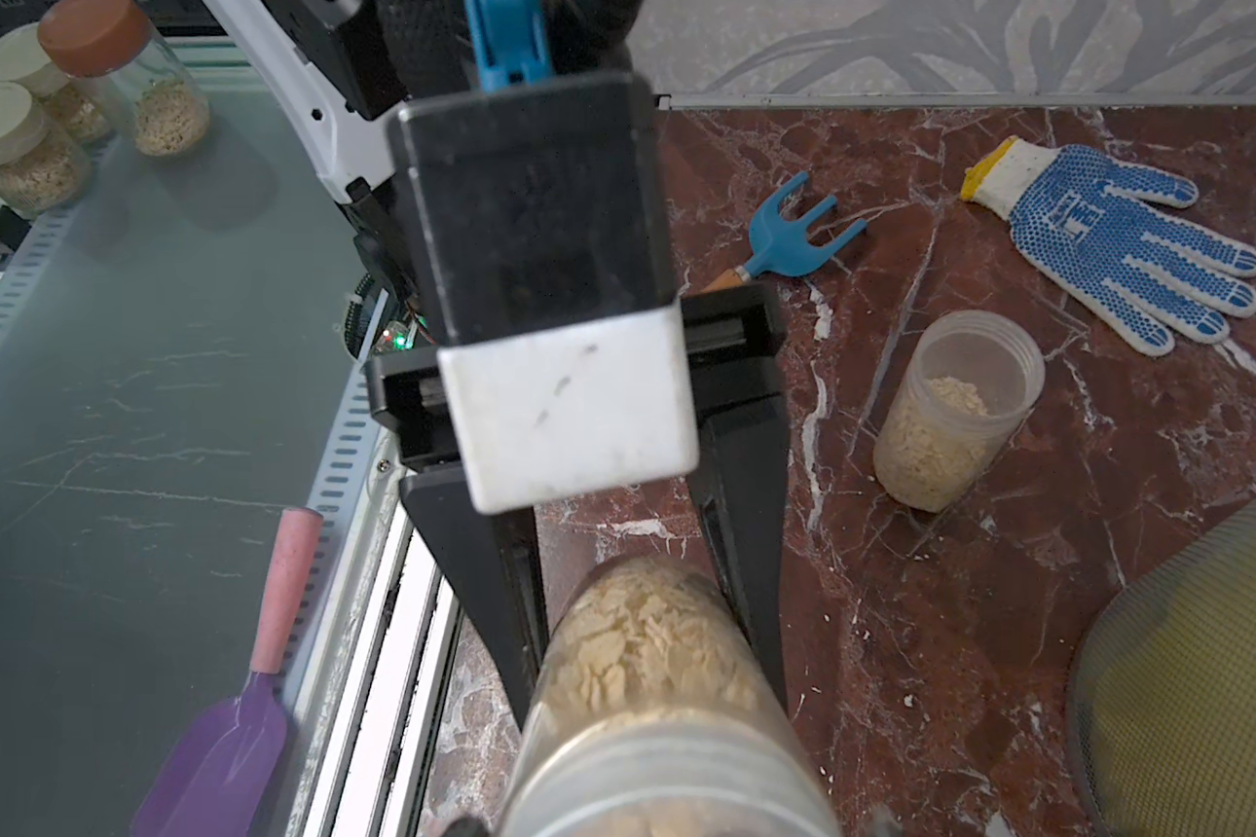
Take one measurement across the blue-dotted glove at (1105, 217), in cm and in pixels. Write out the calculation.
Physical size ≈ 20.2 cm
Edge pixels: (1011, 139), (1223, 315)
Size in pixels = √((1223 − 1011)² + (315 − 139)²) = 276 px
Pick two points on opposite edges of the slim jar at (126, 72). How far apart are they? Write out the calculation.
Physical size ≈ 8.1 cm
Edge pixels: (95, 102), (163, 39)
Size in pixels = √((163 − 95)² + (102 − 39)²) = 93 px
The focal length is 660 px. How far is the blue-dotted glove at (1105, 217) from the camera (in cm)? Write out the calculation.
Depth = focal length × physical size ÷ size in pixels = 660 × 20.2 ÷ 276 = 48.3 cm
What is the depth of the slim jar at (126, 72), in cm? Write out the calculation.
Depth = focal length × physical size ÷ size in pixels = 660 × 8.1 ÷ 93 = 57.5 cm
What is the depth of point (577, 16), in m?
0.088
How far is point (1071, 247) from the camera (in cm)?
50.5
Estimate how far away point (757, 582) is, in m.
0.160
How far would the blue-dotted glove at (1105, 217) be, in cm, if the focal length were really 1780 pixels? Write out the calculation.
Depth = focal length × physical size ÷ size in pixels = 1780 × 20.2 ÷ 276 = 130.3 cm
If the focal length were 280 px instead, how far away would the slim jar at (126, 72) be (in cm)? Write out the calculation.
Depth = focal length × physical size ÷ size in pixels = 280 × 8.1 ÷ 93 = 24.4 cm
